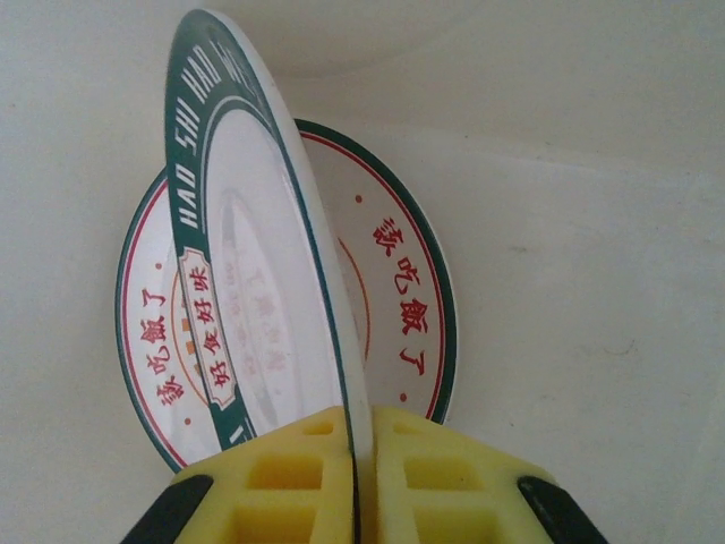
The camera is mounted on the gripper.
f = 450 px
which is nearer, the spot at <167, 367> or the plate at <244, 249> The plate at <244, 249> is the nearer one.
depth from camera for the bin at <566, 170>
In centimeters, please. Maybe 16.2 cm.
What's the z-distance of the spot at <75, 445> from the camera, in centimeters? I'd estimate 29.8 cm.
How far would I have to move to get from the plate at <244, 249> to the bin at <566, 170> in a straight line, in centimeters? The distance is about 12.4 cm.
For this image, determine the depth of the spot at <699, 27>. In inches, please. Roughly 5.7 in.
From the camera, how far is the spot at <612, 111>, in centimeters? 15.5 cm, roughly.
